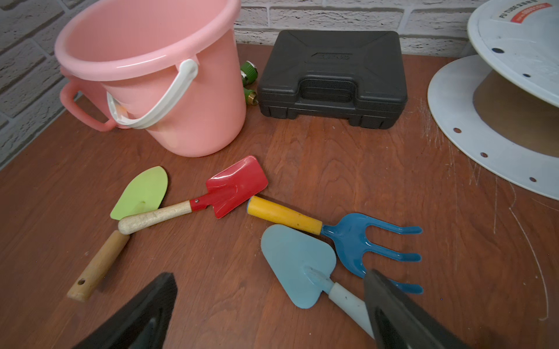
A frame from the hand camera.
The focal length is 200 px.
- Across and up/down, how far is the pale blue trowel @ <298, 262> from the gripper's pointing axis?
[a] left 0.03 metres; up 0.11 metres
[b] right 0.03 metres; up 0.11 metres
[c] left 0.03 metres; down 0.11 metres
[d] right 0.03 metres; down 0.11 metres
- [d] right 0.03 metres; down 0.11 metres
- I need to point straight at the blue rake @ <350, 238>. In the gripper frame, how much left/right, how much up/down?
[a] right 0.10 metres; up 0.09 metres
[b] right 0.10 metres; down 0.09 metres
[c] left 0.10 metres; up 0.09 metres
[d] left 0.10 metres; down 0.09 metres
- [b] right 0.10 metres; down 0.09 metres
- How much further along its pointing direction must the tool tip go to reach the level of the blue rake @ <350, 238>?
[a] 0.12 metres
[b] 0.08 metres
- [a] 0.12 metres
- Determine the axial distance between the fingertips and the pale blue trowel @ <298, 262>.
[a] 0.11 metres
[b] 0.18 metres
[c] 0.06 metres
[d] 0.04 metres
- [a] 0.11 metres
